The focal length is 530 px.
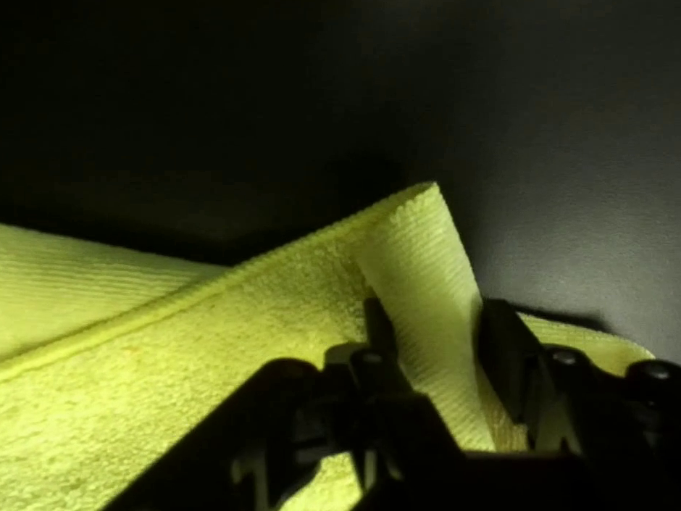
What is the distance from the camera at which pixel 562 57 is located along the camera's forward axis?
0.537 feet

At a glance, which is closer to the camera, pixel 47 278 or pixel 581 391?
pixel 581 391

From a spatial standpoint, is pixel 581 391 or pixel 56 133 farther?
pixel 56 133

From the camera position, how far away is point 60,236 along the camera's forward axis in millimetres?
172

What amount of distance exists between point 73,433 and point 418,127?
0.502 feet

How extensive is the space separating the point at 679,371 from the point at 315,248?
0.102m

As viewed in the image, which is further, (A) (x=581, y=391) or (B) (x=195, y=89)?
(B) (x=195, y=89)

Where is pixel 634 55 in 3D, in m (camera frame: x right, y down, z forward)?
(0.090, -0.061, 0.163)

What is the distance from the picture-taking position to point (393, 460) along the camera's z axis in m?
0.086

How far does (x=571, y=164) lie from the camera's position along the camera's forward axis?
172mm

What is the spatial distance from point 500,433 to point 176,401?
0.105 meters

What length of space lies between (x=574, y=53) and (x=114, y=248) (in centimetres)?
15.6

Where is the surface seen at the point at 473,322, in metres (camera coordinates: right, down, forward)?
(0.042, 0.021, 0.167)

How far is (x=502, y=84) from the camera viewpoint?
0.543 feet

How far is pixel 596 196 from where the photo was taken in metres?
0.174

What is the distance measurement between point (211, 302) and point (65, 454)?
7.5 cm

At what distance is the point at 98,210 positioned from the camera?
174 mm

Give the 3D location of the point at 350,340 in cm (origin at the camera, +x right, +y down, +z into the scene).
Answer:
(0.3, 2.8, 17.3)

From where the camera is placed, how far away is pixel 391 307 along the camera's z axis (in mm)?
163

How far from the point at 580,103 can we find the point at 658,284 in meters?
0.069

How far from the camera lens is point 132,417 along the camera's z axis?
17.8 centimetres
